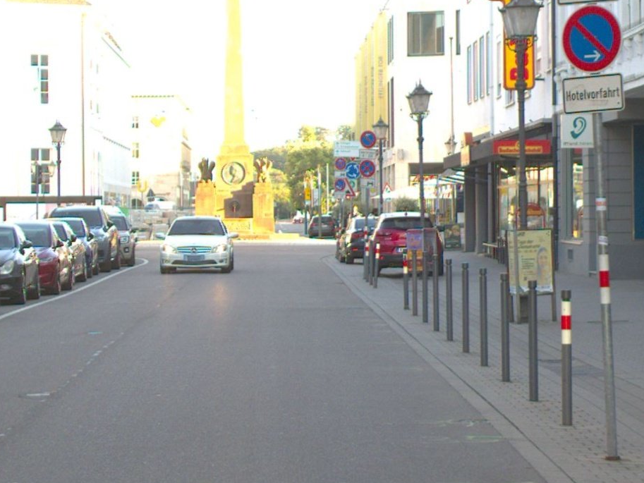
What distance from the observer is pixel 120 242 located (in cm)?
6226

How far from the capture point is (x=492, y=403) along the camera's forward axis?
1913 centimetres

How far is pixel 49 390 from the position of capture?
20.0m

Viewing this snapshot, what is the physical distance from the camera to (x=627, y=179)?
50.9 m

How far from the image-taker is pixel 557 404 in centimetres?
1917

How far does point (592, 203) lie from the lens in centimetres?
5827

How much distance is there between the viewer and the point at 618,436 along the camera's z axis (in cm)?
1650

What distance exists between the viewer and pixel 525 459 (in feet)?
49.0

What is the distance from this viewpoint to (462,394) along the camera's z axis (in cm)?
2000
